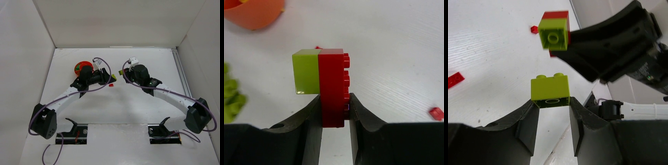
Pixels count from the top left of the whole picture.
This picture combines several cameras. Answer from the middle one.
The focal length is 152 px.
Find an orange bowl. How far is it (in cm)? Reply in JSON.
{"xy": [260, 10], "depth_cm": 30.5}
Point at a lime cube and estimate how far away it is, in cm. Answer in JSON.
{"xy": [307, 71], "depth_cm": 11.5}
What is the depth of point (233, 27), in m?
0.380
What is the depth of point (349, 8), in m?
0.352
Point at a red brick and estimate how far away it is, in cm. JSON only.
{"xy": [331, 83], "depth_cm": 11.9}
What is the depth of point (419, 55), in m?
0.311
